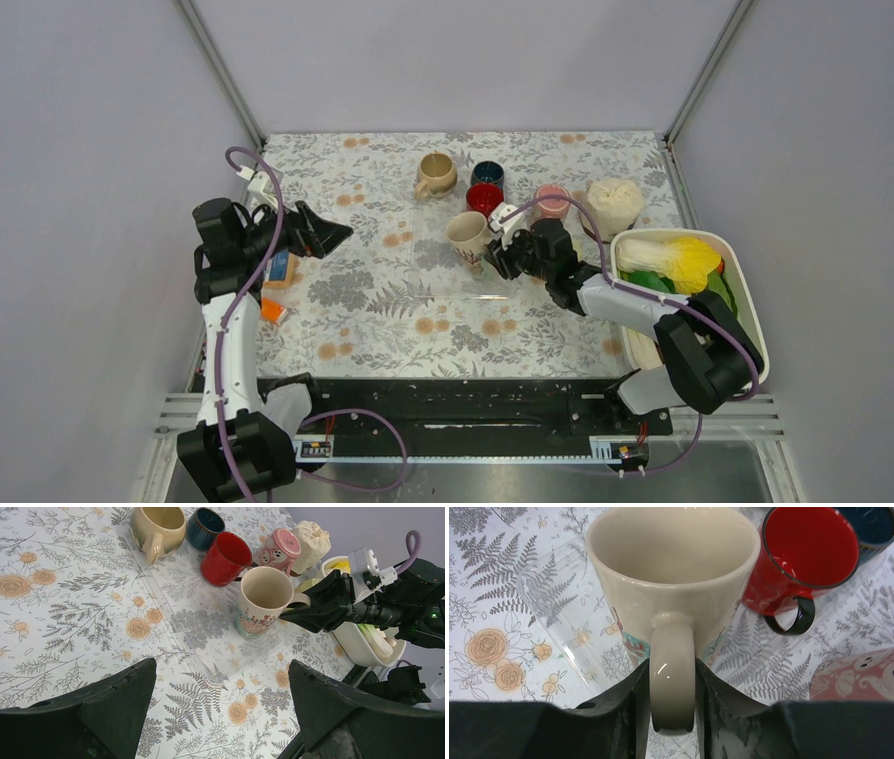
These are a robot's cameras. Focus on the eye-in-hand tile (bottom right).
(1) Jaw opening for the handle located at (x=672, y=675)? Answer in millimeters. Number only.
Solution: 19
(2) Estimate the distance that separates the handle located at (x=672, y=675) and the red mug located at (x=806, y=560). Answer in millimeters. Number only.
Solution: 225
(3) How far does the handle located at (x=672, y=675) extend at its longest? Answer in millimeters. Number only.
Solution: 54
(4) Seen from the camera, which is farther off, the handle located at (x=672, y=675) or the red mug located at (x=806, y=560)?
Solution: red mug
